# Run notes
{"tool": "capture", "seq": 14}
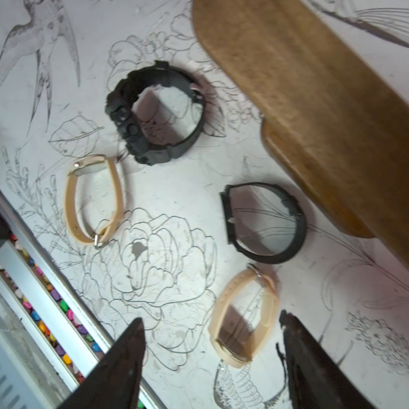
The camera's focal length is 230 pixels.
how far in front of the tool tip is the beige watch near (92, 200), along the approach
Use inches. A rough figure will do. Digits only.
5
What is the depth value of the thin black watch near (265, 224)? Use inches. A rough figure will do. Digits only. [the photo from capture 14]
8
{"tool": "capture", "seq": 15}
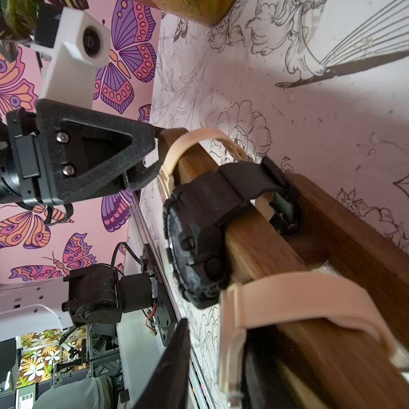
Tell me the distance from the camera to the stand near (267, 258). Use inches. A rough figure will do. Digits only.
3
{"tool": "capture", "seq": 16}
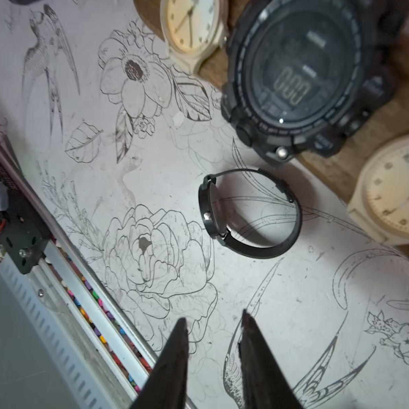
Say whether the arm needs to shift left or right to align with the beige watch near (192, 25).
left
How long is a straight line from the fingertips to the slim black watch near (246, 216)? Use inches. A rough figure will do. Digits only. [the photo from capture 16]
4
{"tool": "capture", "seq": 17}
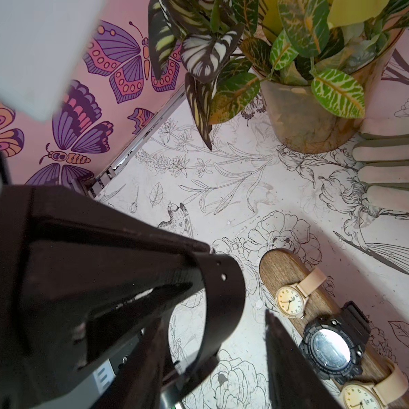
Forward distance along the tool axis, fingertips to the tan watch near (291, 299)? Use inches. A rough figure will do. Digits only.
5
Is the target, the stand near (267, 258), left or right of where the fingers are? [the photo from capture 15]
right
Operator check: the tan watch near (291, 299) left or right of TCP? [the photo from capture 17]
right
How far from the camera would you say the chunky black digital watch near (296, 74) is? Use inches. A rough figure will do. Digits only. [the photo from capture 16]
3
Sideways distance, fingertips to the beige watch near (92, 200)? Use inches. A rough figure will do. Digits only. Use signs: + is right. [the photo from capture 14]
-5
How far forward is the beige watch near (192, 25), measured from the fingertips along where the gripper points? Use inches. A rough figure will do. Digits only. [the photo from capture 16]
2
